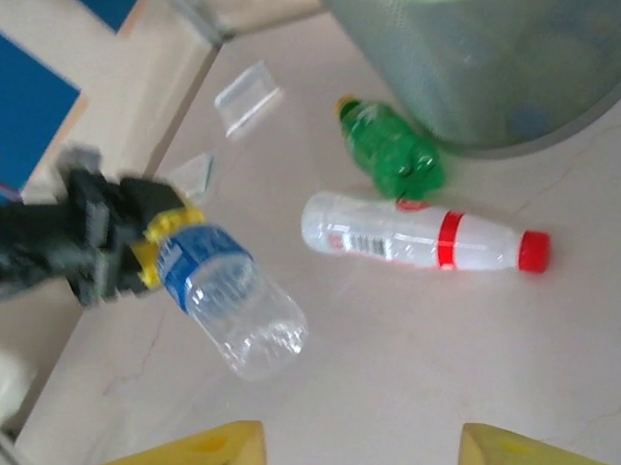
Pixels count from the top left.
Q1. Scanning the image from right to left, would you reach the red cap @ (535, 252) before or after the gripper?
A) before
B) after
A1. A

Q2. From the camera's angle, does the red cap @ (535, 252) head right if it's pushed at the green bottle @ (393, 151)?
A) no
B) yes
A2. A

